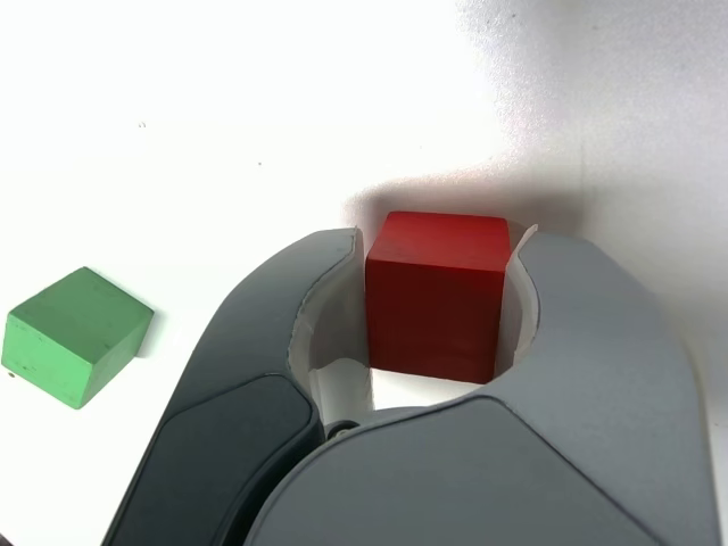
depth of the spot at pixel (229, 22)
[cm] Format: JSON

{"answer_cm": 13.9}

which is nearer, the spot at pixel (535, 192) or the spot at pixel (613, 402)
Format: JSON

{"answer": "spot at pixel (613, 402)"}

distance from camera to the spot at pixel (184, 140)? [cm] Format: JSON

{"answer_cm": 16.4}

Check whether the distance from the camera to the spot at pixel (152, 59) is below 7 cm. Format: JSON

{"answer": false}

